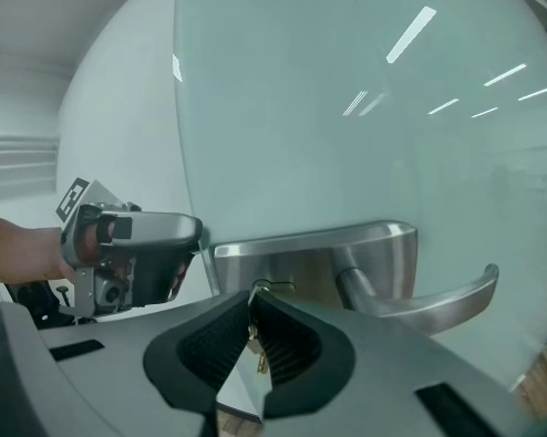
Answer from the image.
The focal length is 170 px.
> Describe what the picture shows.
A gripper with black fingers reaches toward a metal lock and lever handle on a frosted glass door, while a hand holds another device at the left.
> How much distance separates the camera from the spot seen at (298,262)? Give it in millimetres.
140
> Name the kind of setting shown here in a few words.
Indoors, at a glass door
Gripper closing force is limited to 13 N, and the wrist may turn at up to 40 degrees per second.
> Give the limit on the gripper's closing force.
13 N
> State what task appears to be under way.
The gripper seems to be handling a key in the lock of a glass door.
